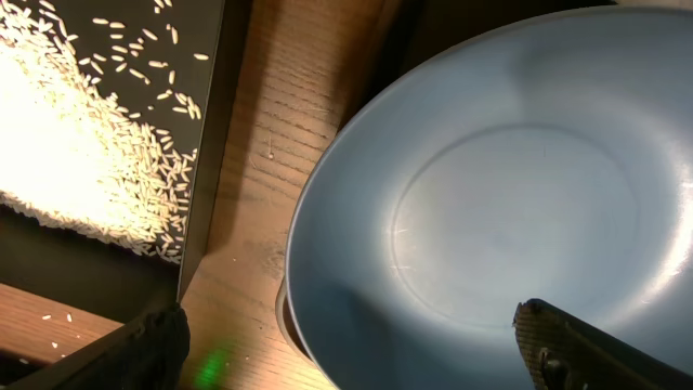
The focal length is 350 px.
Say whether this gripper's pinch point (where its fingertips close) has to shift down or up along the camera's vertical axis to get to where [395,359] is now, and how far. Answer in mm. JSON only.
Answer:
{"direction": "down", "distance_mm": 55}

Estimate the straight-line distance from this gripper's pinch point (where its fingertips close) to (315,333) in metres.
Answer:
0.073

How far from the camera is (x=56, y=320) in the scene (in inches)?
9.64

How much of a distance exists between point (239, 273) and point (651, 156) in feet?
0.697

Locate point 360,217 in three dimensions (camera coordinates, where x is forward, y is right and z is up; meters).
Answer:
(0.166, 0.005, -0.010)

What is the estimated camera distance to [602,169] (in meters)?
0.156

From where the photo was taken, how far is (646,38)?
11.0 centimetres

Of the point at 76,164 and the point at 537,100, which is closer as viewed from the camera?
the point at 537,100

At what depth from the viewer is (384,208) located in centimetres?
17.2

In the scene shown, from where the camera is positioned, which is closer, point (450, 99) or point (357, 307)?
point (450, 99)

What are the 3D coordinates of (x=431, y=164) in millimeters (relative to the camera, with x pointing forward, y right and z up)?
(163, 38, 15)

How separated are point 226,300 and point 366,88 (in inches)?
6.03

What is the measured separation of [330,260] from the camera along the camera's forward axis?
0.163 m

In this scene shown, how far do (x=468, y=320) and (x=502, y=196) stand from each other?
0.078 m

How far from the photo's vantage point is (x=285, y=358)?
233mm

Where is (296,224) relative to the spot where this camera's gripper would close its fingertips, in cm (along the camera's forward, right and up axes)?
(3.6, -1.9, 2.3)

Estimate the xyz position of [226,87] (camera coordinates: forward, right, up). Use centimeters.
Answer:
(14.8, -5.2, 4.6)

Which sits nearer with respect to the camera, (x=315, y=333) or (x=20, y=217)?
(x=315, y=333)

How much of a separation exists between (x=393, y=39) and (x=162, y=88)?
0.353ft

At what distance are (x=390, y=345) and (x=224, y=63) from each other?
0.162 metres

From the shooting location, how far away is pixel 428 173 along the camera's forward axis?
0.165 m

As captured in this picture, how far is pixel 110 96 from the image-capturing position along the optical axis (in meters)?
0.167

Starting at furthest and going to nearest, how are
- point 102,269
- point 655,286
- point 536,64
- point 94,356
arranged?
1. point 102,269
2. point 655,286
3. point 536,64
4. point 94,356

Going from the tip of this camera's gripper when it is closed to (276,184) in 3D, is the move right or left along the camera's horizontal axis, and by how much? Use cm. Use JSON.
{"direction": "left", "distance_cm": 3.6}

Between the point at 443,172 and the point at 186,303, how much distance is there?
0.177m

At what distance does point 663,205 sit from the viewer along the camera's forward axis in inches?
6.26

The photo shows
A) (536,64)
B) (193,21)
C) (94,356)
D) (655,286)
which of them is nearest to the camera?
(94,356)
